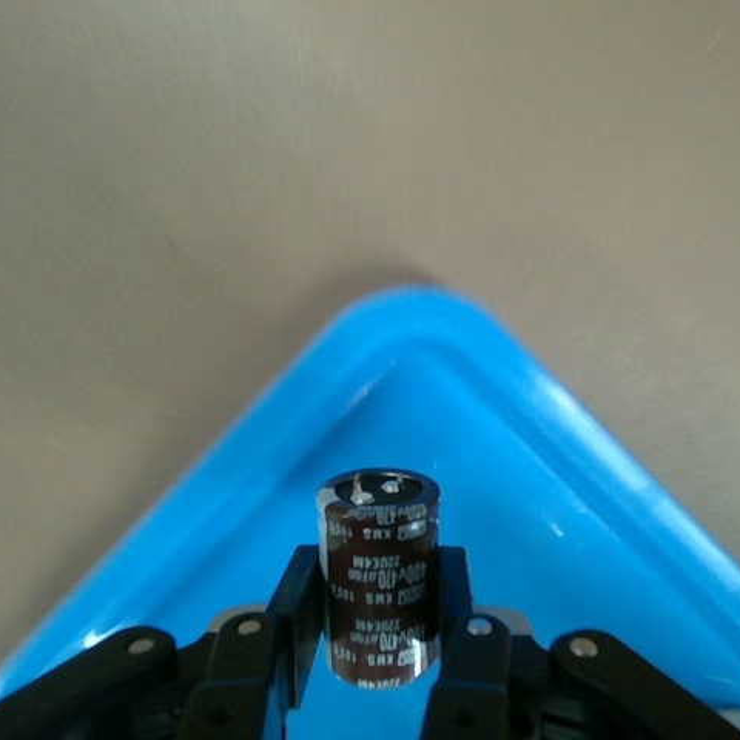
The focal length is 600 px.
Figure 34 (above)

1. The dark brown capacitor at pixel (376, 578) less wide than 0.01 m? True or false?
false
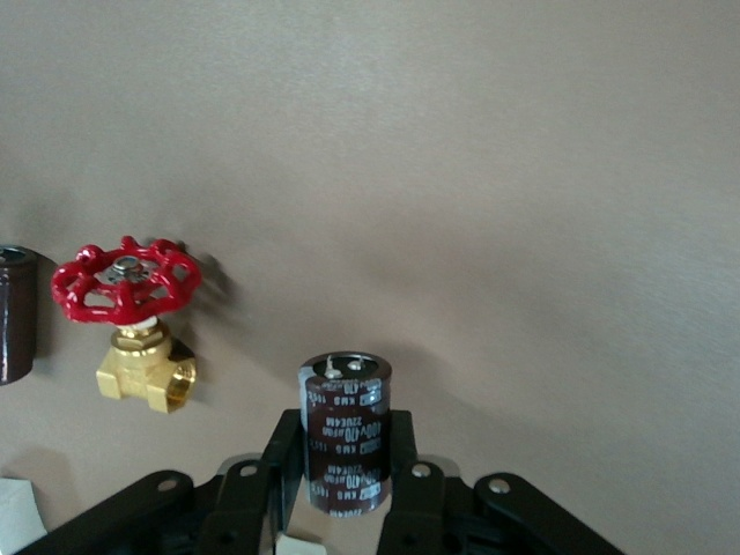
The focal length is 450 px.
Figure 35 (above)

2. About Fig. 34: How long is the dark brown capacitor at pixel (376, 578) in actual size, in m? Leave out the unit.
0.054
